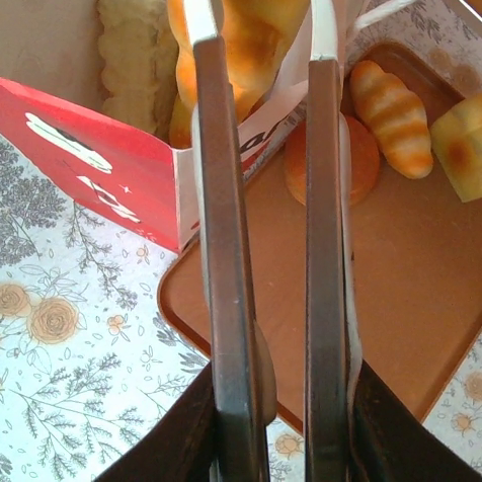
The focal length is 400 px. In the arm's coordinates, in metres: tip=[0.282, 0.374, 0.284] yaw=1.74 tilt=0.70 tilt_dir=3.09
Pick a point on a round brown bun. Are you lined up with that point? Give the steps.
Round brown bun: pixel (365, 153)
Spot straight below the gripper: (227, 340)
Error right in the image ≈ 0.121 m
Error up in the image ≈ 0.167 m
Image right, in the arm's axes = (cos(yaw), sin(yaw)) = (cos(1.74), sin(1.74)) = (-0.168, 0.986)
Image up, in the arm's axes = (-sin(yaw), cos(yaw)) = (-0.986, -0.168)
Move = error right * image right + error up * image up = 0.121 * (-0.168, 0.986) + 0.167 * (-0.986, -0.168) = (-0.185, 0.091) m
Target = tip + move = (0.282, 0.374) + (-0.185, 0.091) = (0.097, 0.465) m
Length of the move = sqrt((-0.185)^2 + 0.091^2) = 0.206 m
Lined up (within 0.02 m)? 0.206 >= 0.02, so no
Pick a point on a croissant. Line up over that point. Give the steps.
Croissant: pixel (391, 109)
Spot straight below the gripper: (227, 340)
Error right in the image ≈ 0.154 m
Error up in the image ≈ 0.217 m
Image right, in the arm's axes = (cos(yaw), sin(yaw)) = (cos(1.74), sin(1.74)) = (-0.168, 0.986)
Image up, in the arm's axes = (-sin(yaw), cos(yaw)) = (-0.986, -0.168)
Move = error right * image right + error up * image up = 0.154 * (-0.168, 0.986) + 0.217 * (-0.986, -0.168) = (-0.240, 0.115) m
Target = tip + move = (0.282, 0.374) + (-0.240, 0.115) = (0.042, 0.489) m
Length of the move = sqrt((-0.240)^2 + 0.115^2) = 0.266 m
Already lined up (within 0.02 m)? 0.266 >= 0.02, so no
